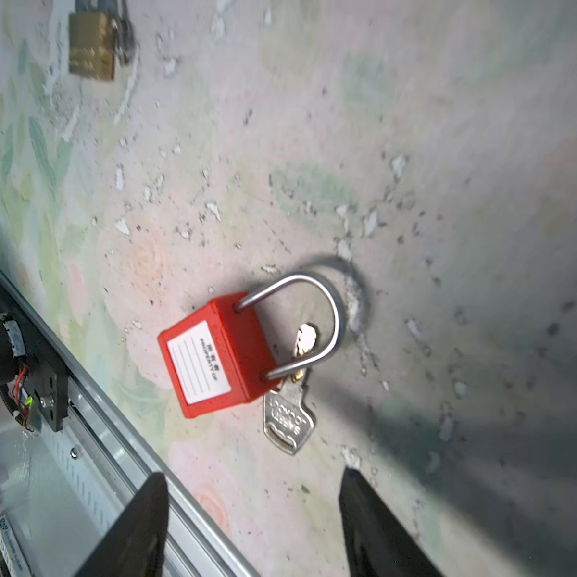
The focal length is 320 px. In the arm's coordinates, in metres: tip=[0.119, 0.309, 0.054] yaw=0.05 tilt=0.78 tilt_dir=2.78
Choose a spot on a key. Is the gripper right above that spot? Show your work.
Key: at (287, 417)
Going straight down, the gripper lands at: (317, 427)
Error right in the image: about -0.013 m
Error up in the image: about 0.000 m
Image right, in the arm's axes = (cos(yaw), sin(yaw)) = (cos(0.05), sin(0.05)) = (0.999, 0.050)
Image up, in the arm's axes = (-sin(yaw), cos(yaw)) = (-0.050, 0.999)
Move = error right * image right + error up * image up = -0.013 * (0.999, 0.050) + 0.000 * (-0.050, 0.999) = (-0.013, -0.001) m
Target = tip + move = (0.119, 0.309) + (-0.013, -0.001) = (0.106, 0.308) m
Distance to move = sqrt((-0.013)^2 + (-0.001)^2) = 0.013 m
Lined up (within 0.02 m)? 0.013 < 0.02, so yes
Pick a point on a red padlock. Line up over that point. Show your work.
Red padlock: at (223, 369)
Going straight down, the gripper lands at: (317, 427)
Error right in the image: about -0.029 m
Error up in the image: about 0.020 m
Image right, in the arm's axes = (cos(yaw), sin(yaw)) = (cos(0.05), sin(0.05)) = (0.999, 0.050)
Image up, in the arm's axes = (-sin(yaw), cos(yaw)) = (-0.050, 0.999)
Move = error right * image right + error up * image up = -0.029 * (0.999, 0.050) + 0.020 * (-0.050, 0.999) = (-0.030, 0.019) m
Target = tip + move = (0.119, 0.309) + (-0.030, 0.019) = (0.089, 0.328) m
Distance to move = sqrt((-0.030)^2 + 0.019^2) = 0.036 m
Lined up before the move (within 0.02 m)? 0.036 >= 0.02, so no
